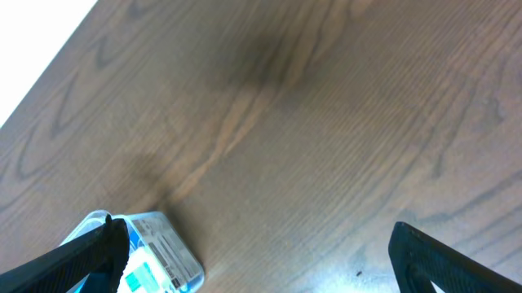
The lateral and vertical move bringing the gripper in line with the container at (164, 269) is 0.099 m left and 0.162 m down.
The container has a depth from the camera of 0.275 m.
